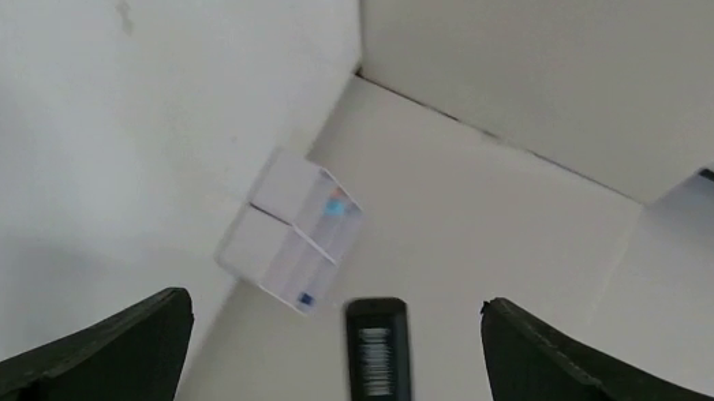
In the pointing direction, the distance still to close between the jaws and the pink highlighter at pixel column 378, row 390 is 0.9cm.
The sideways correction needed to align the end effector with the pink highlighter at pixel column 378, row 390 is 1.6cm right.
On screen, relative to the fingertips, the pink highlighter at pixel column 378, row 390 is lower.
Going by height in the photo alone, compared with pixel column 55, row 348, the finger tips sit higher.
